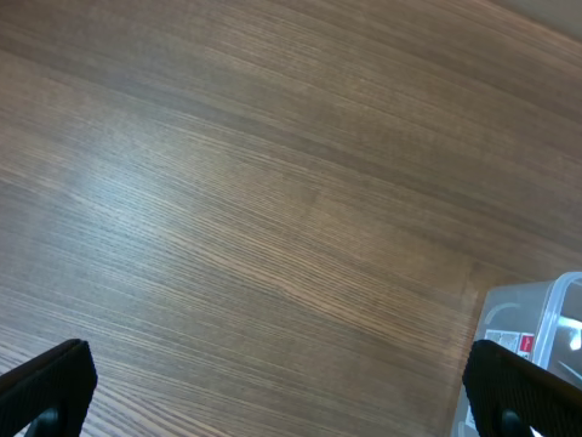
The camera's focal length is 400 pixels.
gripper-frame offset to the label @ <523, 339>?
right: 0.178 meters, down: 0.134 meters, forward: 0.150 meters
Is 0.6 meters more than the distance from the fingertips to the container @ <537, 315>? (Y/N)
Y
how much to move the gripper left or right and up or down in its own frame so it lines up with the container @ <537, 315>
right: 0.184 meters, down: 0.113 meters
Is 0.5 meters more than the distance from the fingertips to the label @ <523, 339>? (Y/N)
Y
